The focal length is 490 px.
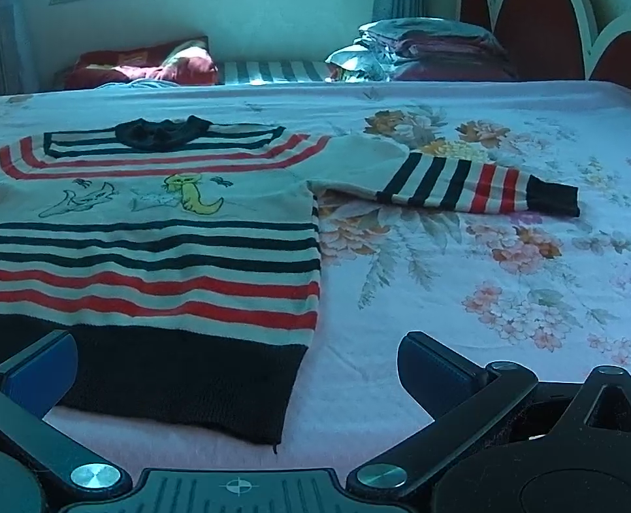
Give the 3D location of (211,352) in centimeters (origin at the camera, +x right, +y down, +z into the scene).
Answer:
(-8.2, 7.8, 38.0)

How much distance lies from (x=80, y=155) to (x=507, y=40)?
1.747 meters

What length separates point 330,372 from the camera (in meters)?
0.379

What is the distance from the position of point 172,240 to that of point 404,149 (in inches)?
15.52

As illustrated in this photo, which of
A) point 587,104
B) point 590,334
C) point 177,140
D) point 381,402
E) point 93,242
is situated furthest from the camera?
point 587,104

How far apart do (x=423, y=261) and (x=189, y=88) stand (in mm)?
658

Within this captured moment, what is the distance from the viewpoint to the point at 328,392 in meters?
0.363

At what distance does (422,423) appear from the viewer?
0.340 meters

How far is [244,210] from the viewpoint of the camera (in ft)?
1.827

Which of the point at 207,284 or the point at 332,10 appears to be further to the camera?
the point at 332,10

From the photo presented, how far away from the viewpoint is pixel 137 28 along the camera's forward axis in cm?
202.2

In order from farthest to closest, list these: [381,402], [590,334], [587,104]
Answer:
[587,104] > [590,334] > [381,402]

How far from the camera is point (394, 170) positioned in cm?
66.1

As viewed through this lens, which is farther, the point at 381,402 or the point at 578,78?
the point at 578,78

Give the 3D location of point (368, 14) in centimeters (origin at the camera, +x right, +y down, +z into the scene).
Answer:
(29.3, -116.7, 217.6)

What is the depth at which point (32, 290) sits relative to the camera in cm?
41.7

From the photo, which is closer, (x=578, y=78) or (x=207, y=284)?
(x=207, y=284)

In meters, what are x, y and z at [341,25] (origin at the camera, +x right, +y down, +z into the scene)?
(0.153, -1.112, 2.184)

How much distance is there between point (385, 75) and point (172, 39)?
1195 mm

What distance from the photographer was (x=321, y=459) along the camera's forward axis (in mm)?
314

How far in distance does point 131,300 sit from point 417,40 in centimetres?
131.8

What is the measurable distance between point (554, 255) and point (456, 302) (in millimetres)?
161

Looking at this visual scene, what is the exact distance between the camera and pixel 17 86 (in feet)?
6.263
